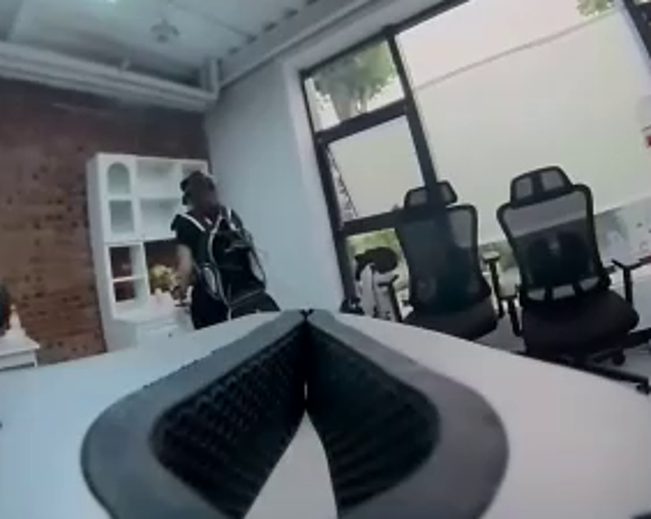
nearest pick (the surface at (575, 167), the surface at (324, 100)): The surface at (575, 167).
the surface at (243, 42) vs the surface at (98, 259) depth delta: 38 cm.
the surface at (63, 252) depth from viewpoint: 199 cm.
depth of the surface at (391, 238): 259 cm.
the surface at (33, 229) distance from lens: 183 cm.
